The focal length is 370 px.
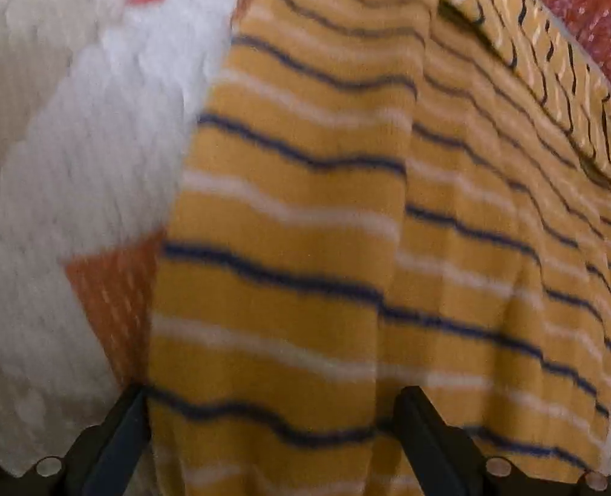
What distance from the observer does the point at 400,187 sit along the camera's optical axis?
0.117 meters

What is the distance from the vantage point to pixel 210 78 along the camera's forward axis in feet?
0.375

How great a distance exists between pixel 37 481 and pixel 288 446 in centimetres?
6.7

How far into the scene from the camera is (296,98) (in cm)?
12.6

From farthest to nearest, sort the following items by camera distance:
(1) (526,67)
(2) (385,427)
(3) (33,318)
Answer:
(1) (526,67), (2) (385,427), (3) (33,318)

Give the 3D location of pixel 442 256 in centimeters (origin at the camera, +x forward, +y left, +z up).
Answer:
(13.4, -5.1, -0.2)

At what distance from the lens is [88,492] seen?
0.055 meters

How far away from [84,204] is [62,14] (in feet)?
0.263

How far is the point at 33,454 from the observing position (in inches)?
3.12

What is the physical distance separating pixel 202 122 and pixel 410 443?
0.113 m

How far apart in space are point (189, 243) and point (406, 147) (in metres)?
0.078

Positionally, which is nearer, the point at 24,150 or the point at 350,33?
the point at 24,150

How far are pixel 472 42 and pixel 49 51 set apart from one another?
0.750 ft

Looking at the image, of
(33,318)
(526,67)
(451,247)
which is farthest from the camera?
(526,67)

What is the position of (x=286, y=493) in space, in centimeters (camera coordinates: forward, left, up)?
(9.0, 0.4, -7.0)

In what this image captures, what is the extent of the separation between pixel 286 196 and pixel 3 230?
0.084 meters

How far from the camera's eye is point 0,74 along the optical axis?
0.081m

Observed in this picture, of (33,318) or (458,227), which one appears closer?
(33,318)

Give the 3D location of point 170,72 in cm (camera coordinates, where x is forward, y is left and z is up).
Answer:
(10.8, 4.3, 5.9)

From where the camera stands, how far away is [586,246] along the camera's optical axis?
0.652 ft

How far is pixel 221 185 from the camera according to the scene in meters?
0.104

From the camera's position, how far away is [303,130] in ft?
0.401

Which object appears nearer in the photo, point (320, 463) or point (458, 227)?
point (320, 463)
